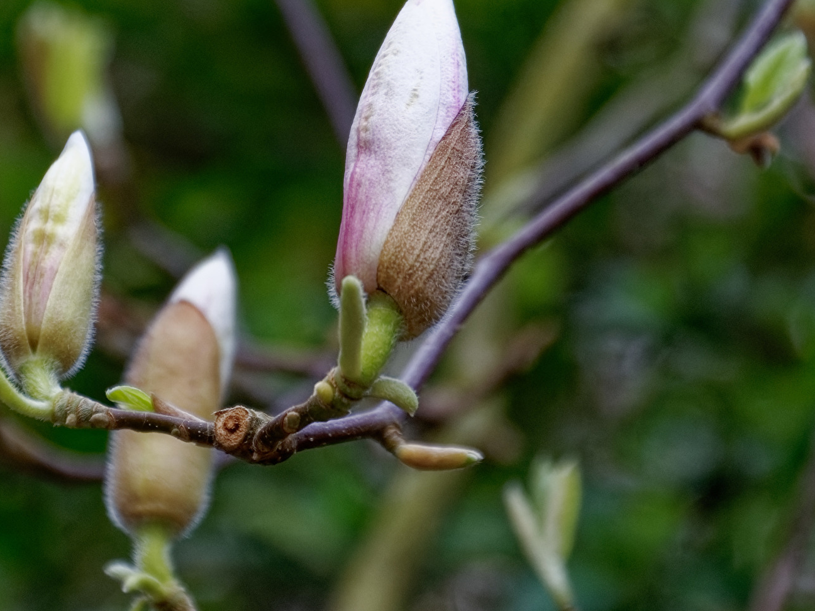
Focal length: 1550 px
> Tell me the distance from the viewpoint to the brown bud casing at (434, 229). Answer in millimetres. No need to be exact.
223
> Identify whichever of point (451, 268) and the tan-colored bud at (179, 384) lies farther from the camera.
tan-colored bud at (179, 384)
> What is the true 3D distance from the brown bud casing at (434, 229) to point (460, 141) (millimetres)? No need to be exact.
14
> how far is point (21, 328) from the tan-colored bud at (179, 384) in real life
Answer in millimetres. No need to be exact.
38
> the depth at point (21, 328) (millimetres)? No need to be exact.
232
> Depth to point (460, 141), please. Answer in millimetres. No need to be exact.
226
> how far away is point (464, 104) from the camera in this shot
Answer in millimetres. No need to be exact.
228
